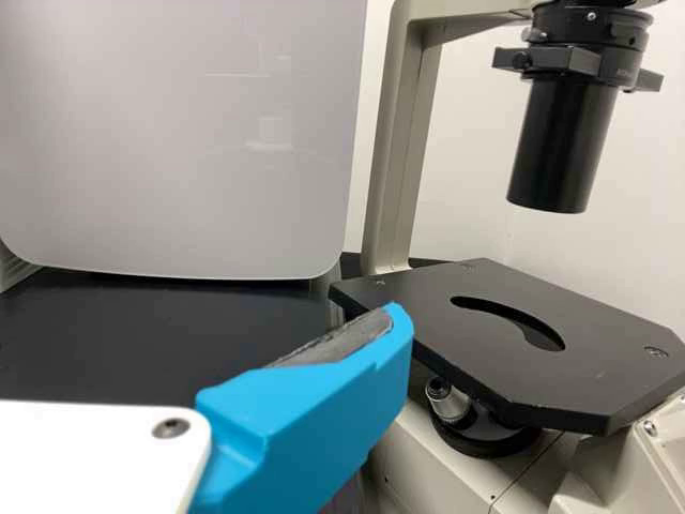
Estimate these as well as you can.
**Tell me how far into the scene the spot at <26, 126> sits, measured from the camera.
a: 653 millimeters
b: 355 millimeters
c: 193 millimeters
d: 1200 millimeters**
b

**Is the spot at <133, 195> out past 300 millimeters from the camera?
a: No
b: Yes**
b

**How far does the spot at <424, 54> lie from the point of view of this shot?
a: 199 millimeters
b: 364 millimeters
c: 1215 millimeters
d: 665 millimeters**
b

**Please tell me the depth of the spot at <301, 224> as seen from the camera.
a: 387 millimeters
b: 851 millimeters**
a

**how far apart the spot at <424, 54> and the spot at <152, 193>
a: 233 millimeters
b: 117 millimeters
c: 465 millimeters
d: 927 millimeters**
a

